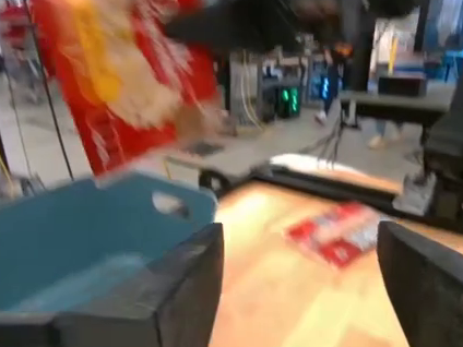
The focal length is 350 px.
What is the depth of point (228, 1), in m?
0.241
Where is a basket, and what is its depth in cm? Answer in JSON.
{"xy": [37, 253], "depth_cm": 37.7}
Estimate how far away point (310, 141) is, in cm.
422.4
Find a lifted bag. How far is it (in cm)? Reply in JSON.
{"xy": [125, 71], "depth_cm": 22.4}
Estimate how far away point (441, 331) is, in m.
0.072
